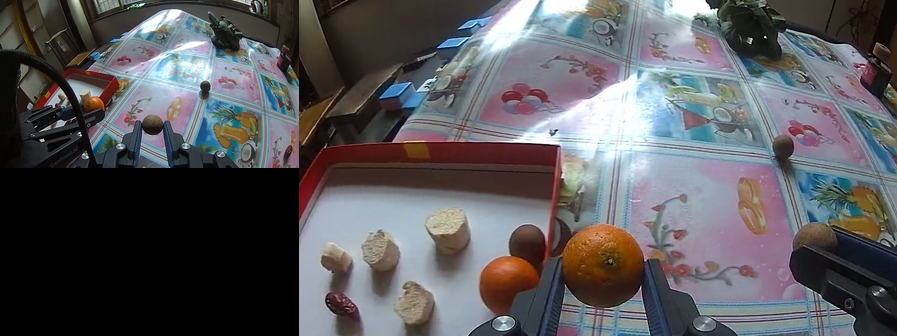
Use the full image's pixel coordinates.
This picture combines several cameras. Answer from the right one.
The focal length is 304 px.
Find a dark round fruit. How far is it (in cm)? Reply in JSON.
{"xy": [527, 244], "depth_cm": 16.8}
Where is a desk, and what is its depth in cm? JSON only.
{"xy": [704, 190], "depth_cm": 22.5}
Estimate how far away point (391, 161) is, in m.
0.224
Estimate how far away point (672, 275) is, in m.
0.184
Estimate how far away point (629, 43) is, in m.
0.356
